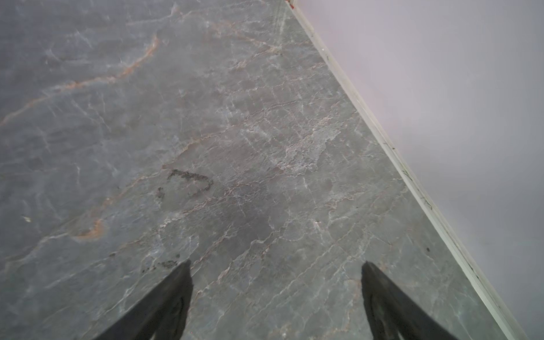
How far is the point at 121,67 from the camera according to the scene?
0.22 metres

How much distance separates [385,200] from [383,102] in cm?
11.9

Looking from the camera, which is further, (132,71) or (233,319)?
(132,71)

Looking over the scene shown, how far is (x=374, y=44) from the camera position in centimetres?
24.1

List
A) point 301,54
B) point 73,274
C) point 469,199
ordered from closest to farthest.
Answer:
point 73,274
point 469,199
point 301,54

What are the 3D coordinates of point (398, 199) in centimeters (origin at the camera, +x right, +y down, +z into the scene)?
(14.8, 3.2, 22.4)

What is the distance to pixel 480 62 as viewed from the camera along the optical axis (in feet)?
0.55

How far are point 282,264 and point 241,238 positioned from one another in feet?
0.14

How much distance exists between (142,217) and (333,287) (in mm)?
179

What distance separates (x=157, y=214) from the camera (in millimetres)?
175

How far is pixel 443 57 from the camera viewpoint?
0.19m

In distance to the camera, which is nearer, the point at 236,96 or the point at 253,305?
the point at 253,305

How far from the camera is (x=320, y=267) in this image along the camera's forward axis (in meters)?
0.18

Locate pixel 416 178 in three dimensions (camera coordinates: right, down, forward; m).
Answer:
(0.178, 0.010, 0.235)

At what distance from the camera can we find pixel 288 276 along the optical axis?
17.5 centimetres

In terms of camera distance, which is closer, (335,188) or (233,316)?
(233,316)

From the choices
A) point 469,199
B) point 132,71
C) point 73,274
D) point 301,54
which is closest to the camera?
point 73,274

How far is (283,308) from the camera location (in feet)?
0.55

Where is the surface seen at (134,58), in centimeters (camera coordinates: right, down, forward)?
(-16.3, -12.5, 23.1)

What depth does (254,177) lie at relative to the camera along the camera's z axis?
20.3 cm

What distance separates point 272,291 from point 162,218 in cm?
11.3

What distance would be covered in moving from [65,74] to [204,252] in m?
0.23

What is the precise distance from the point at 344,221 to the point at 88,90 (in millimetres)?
297
